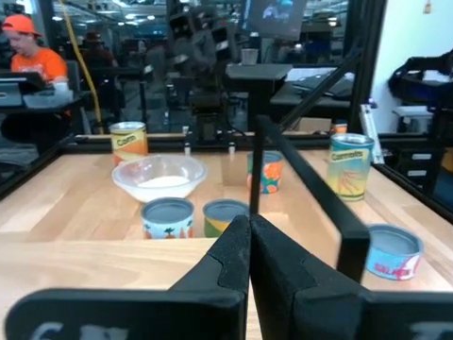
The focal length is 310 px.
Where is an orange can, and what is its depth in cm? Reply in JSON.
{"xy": [127, 131], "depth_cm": 57.7}
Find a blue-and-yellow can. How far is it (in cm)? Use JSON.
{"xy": [350, 157], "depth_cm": 48.0}
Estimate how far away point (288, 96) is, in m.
1.091
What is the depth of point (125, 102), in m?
3.477
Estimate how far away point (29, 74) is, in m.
1.843
